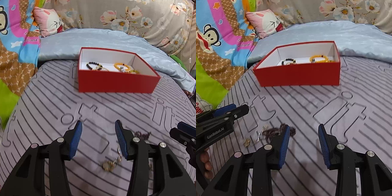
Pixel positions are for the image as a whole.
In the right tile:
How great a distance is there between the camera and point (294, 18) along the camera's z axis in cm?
88.6

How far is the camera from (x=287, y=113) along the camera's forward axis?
0.704 ft

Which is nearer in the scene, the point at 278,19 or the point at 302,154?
the point at 302,154

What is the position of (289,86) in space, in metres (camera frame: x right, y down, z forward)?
(-0.013, -0.030, 0.276)

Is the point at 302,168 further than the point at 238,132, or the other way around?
the point at 238,132

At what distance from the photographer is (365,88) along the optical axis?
207 mm

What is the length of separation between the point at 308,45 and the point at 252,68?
26.9 cm

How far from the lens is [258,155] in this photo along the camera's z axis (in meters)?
0.065

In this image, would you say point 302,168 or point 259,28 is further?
point 259,28

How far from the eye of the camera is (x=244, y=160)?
0.064 metres

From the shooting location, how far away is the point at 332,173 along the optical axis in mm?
115

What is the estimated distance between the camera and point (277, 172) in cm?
13.6

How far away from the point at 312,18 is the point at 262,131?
1.157 meters

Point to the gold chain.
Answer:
[248,142]

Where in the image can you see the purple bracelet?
(271,132)

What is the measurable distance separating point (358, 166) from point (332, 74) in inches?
7.81

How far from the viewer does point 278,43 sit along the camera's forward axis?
0.506 metres

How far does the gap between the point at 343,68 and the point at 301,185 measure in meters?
0.314

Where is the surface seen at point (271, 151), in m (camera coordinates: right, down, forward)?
(-0.018, 0.042, 0.073)
